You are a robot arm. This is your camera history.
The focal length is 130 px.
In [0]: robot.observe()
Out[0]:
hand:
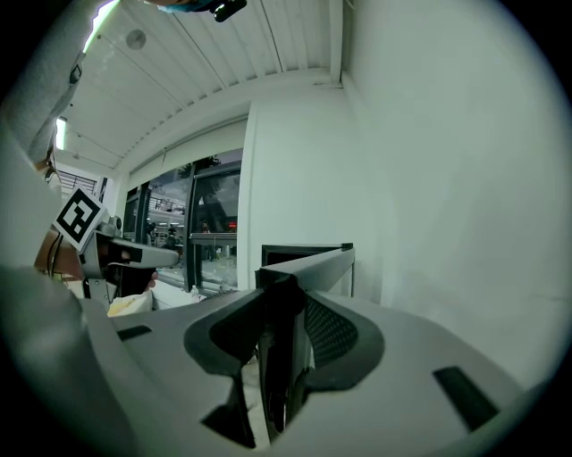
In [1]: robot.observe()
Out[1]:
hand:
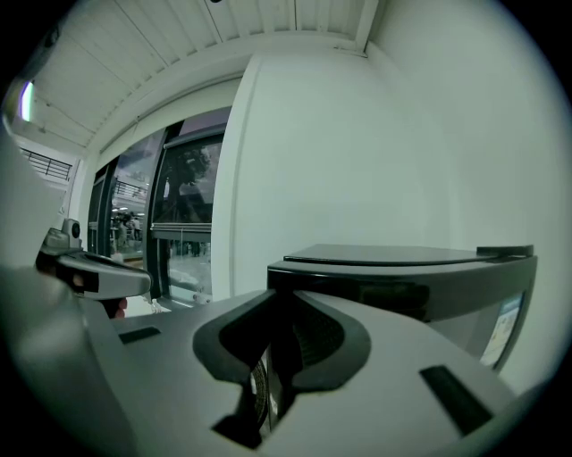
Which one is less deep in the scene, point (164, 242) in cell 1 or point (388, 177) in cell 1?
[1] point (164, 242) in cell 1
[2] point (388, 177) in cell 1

[2]

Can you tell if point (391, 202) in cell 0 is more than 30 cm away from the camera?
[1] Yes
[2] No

[1]

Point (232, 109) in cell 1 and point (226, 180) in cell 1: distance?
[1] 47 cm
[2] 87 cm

[1]

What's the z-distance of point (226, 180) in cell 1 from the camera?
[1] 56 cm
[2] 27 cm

[1]

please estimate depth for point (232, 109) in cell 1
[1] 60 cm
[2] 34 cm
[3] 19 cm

[1]

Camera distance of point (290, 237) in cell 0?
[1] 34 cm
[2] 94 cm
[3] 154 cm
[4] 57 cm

[2]

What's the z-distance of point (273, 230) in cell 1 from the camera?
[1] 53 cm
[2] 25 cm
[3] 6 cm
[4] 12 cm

[1]

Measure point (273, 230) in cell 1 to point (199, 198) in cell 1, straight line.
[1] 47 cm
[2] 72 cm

[2]

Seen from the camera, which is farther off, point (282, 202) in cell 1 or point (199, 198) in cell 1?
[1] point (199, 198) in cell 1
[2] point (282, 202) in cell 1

[1]

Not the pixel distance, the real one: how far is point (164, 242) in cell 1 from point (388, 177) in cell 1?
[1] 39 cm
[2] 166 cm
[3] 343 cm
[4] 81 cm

[2]

